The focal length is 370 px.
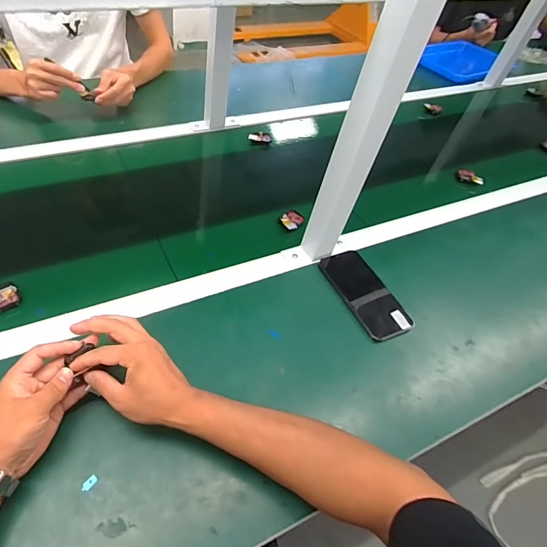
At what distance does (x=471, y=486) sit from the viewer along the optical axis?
3.660ft

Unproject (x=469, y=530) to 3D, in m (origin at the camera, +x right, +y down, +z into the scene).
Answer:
(0.158, 0.212, 0.342)

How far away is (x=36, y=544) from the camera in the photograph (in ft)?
1.099

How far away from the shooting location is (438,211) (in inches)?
29.48

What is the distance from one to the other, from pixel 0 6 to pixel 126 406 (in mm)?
349

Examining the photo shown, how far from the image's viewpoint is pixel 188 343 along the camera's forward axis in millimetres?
495

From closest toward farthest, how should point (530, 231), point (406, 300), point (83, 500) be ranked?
point (83, 500), point (406, 300), point (530, 231)

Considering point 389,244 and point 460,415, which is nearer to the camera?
point 460,415

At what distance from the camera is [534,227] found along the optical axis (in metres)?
0.857

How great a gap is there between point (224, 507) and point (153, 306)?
258mm

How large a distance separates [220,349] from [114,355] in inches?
6.39

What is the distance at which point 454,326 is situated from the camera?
0.598 metres

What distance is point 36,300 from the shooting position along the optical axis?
19.27 inches

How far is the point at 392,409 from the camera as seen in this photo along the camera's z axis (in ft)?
1.661

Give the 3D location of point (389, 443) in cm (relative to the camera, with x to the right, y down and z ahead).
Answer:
(13.4, 20.4, 48.1)

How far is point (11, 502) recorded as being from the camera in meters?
0.344

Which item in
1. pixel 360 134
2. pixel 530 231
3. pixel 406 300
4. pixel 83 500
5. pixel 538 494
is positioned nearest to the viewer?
pixel 83 500

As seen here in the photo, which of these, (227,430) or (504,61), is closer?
(227,430)

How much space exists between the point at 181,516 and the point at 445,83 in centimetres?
124.6

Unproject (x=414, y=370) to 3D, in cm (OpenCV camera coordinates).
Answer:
(18.6, 13.2, 54.9)

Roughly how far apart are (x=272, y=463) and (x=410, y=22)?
1.478ft

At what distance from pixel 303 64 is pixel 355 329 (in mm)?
927

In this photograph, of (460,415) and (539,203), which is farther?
(539,203)
